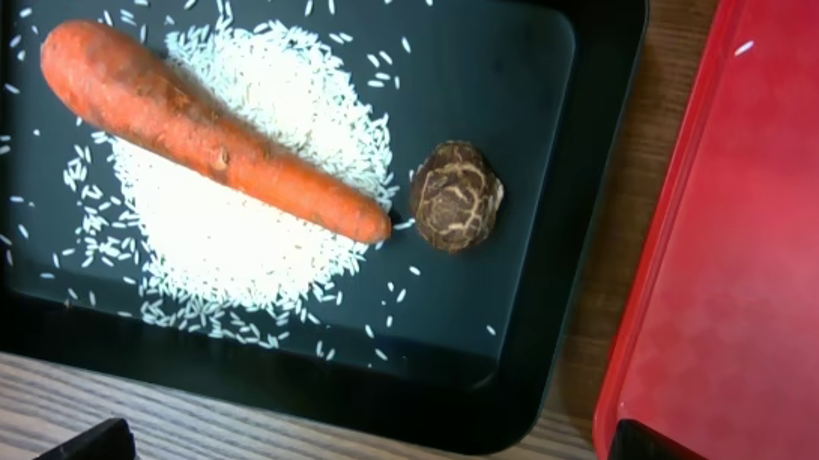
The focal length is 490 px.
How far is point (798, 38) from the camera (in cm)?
18.5
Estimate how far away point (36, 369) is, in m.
0.246
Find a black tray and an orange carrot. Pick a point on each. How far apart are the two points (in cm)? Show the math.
Black tray: at (511, 90), depth ≈ 19.9 cm
Orange carrot: at (209, 136), depth ≈ 18.3 cm
Gap across the image ≈ 12.0 cm
Depth gap = 19.9 - 18.3 = 1.6 cm
Total distance = √(gap across the image² + depth gap²) = √(12.0² + 1.6²) = 12.1 cm
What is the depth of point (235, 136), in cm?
18.6
